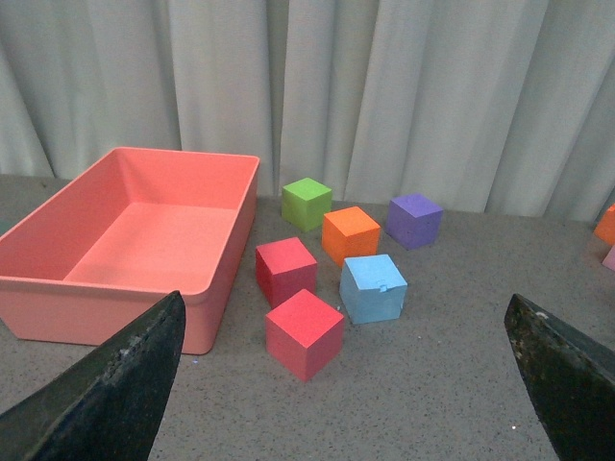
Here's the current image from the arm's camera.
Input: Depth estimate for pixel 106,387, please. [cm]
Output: 6.7
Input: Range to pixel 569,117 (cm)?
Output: 60.9
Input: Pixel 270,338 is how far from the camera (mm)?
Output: 406
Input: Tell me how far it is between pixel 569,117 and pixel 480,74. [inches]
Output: 6.6
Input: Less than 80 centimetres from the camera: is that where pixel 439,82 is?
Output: Yes
